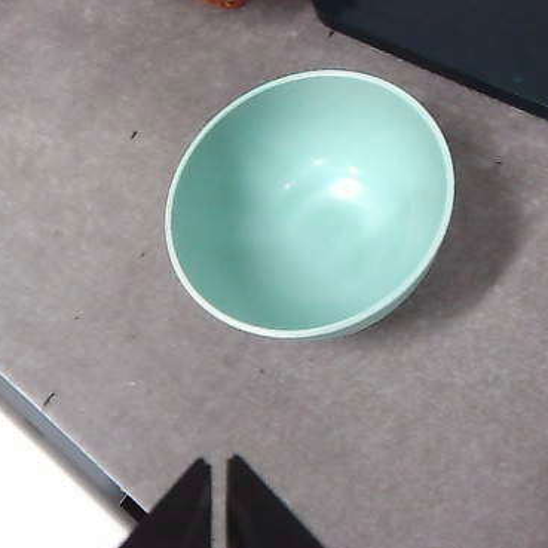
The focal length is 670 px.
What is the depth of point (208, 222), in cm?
31.4
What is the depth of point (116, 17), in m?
0.42
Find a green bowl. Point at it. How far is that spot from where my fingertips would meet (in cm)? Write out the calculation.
Where the fingertips would meet: pixel (220, 479), depth ≈ 12.3 cm
Green bowl: pixel (311, 204), depth ≈ 33.2 cm
Forward = object depth − fingertip depth = 33.2 − 12.3 = 20.9 cm
Right of the fingertips ≈ 4.7 cm
Down from the fingertips ≈ -8.7 cm
Total distance = √(forward² + right² + down²) = √(20.9² + 4.7² + (-8.7)²) = 23.1 cm
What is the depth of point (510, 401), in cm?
27.6
